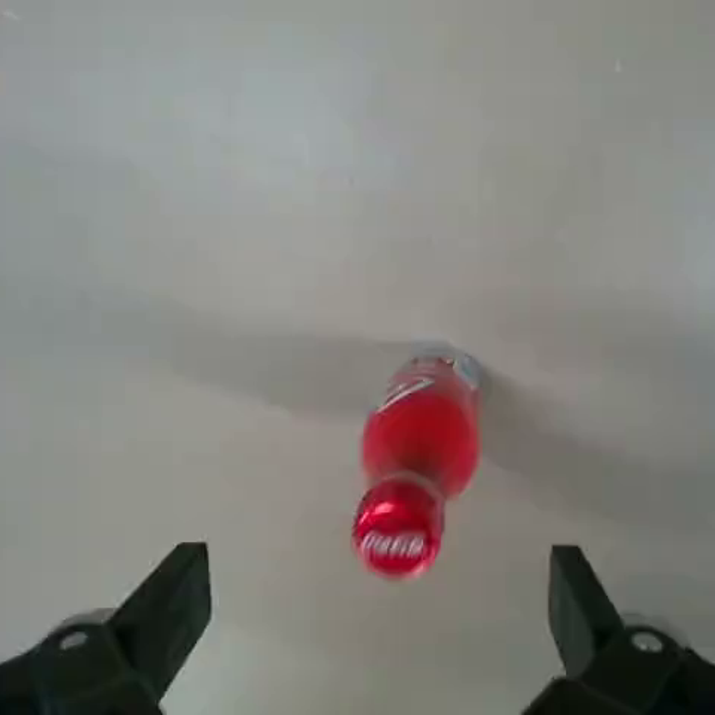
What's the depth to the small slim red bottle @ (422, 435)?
approx. 23.7 cm
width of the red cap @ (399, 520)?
approx. 2.9 cm
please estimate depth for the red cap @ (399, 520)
approx. 18.7 cm
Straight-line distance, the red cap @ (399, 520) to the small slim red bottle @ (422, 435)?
approx. 5.4 cm
